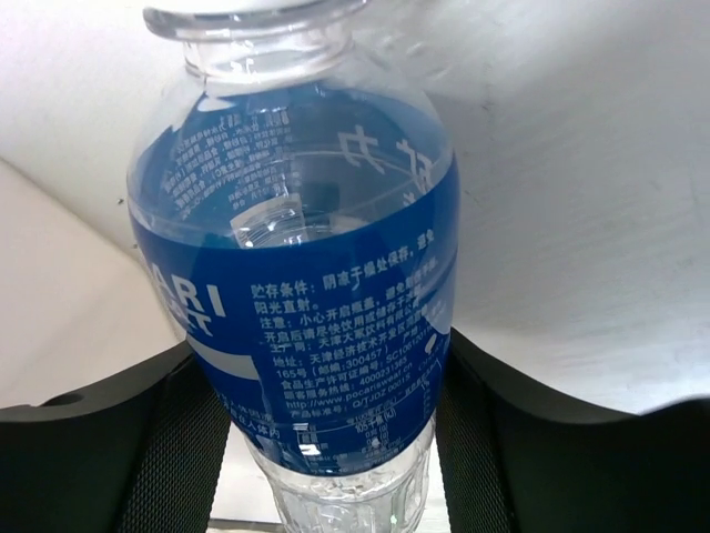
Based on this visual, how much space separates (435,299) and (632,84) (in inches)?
2.29

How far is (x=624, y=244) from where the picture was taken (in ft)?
0.365

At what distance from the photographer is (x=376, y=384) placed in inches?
3.37

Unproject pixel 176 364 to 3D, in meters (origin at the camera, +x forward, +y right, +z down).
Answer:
(0.098, -0.040, 0.021)

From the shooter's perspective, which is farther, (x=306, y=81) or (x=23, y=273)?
(x=23, y=273)

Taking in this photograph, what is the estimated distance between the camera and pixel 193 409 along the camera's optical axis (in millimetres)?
103

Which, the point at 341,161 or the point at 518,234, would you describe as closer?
the point at 341,161

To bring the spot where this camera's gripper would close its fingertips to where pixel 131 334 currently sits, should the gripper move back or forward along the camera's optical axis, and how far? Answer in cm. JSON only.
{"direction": "forward", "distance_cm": 2.5}

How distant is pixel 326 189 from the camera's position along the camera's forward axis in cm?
7.2

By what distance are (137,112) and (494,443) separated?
123 millimetres

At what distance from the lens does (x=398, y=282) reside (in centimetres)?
7.5

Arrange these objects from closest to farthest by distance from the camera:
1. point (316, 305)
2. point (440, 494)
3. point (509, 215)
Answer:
point (316, 305) < point (509, 215) < point (440, 494)

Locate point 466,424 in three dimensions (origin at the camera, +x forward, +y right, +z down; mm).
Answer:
(93, 24, 33)

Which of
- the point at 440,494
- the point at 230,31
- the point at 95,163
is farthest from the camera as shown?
the point at 440,494

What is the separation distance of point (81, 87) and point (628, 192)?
0.481 feet

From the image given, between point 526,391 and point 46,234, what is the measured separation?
0.166 meters

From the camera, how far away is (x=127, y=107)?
0.399ft

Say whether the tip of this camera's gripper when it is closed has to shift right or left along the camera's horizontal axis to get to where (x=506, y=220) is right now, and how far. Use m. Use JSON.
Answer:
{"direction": "right", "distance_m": 0.047}

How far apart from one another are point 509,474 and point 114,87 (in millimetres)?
132

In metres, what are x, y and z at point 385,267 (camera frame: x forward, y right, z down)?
(0.072, 0.005, -0.001)

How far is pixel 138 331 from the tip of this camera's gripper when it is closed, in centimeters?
8.8

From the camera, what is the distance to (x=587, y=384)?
0.155 m

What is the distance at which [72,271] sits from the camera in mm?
157

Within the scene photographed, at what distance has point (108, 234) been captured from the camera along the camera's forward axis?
0.166m

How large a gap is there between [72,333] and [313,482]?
0.338 ft

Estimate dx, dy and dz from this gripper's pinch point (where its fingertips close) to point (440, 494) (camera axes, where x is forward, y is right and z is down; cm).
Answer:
(11.7, 5.9, 12.0)
